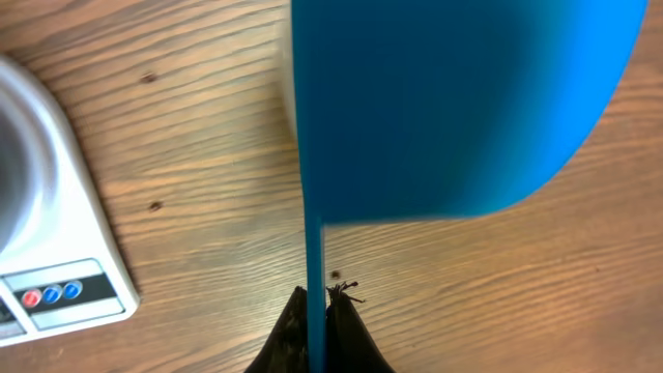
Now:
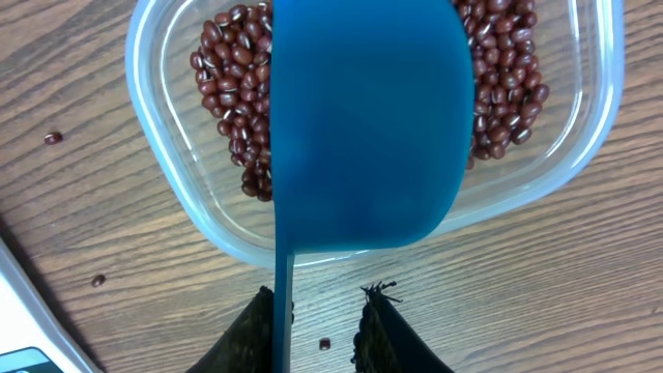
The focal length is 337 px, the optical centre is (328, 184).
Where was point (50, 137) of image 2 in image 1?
[144, 77]
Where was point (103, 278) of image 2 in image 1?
[159, 205]
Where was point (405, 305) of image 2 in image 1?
[400, 245]
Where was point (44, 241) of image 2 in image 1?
[113, 167]
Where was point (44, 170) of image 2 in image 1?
[130, 104]
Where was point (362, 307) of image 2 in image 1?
[368, 245]
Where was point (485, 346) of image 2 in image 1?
[453, 283]
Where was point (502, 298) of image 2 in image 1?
[469, 244]
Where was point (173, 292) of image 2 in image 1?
[218, 222]
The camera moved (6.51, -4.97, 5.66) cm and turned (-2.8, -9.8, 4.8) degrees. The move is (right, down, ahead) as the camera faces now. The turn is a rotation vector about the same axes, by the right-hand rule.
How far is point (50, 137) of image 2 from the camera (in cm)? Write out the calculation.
In image 1: (144, 77)
Lens distortion: small
Corrected for the turn = (144, 77) rotated by (2.8, 9.8, -4.8) degrees = (203, 80)
Shift in x = 203 - 50 = 153 px
Pixels from centre = 203 - 328 = -125 px
Depth = (focal length * move right - pixels from centre * move ahead) / shift = (337 * 6.51 - (-125) * 5.66) / 153 = (2193.87 - (-707.5)) / 153 = 2901.37 / 153 = 19.0 cm
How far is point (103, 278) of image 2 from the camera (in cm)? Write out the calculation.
In image 1: (159, 205)
Lens distortion: small
Corrected for the turn = (159, 205) rotated by (2.8, 9.8, -4.8) degrees = (228, 198)
Shift in x = 228 - 103 = 125 px
Pixels from centre = 228 - 328 = -100 px
Depth = (focal length * move right - pixels from centre * move ahead) / shift = (337 * 6.51 - (-100) * 5.66) / 125 = (2193.87 - (-566)) / 125 = 2759.87 / 125 = 22.1 cm
